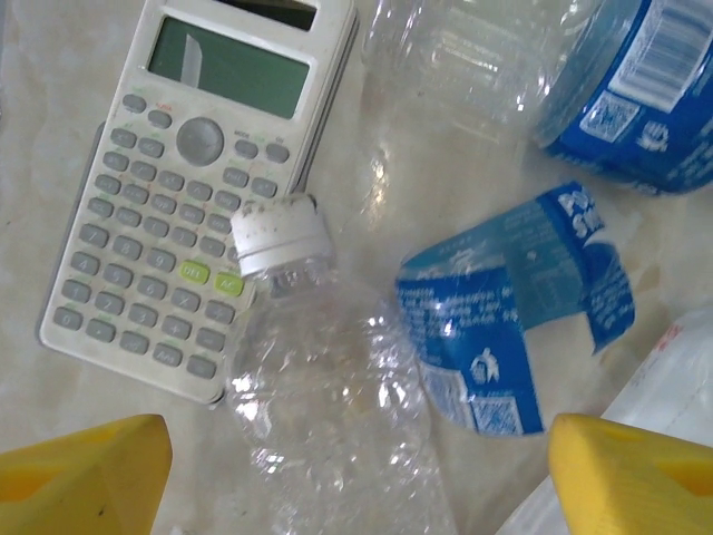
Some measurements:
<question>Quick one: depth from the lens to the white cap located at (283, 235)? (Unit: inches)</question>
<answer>Roughly 5.3 inches.</answer>
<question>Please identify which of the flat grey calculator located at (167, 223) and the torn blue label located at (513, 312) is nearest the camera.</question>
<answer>The torn blue label.</answer>
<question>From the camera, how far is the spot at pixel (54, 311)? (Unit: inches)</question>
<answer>Roughly 6.7 inches.</answer>
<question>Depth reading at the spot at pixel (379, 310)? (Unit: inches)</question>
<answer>Roughly 7.1 inches.</answer>
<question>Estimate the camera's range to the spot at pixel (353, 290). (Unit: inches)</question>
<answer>Roughly 7.1 inches.</answer>
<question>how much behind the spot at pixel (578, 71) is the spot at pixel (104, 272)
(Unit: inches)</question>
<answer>Roughly 1.4 inches.</answer>
